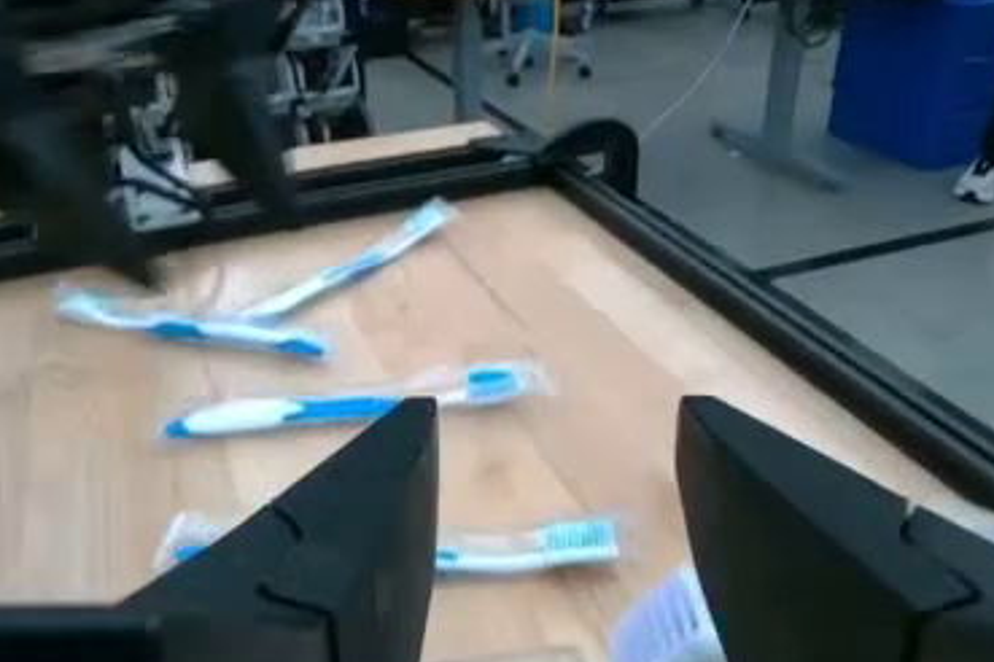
side shift to align with the black frame rail at (790, 305) = Right 18cm
the black frame rail at (790, 305) depth along approach from the fingertips = 38cm
